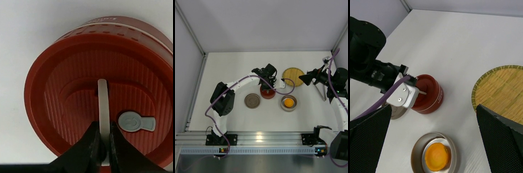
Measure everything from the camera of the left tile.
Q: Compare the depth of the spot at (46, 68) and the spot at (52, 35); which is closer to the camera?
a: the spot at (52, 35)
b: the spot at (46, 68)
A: b
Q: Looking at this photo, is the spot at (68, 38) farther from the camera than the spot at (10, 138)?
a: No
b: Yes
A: a
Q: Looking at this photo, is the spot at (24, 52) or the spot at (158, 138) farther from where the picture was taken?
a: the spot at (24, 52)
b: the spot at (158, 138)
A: a
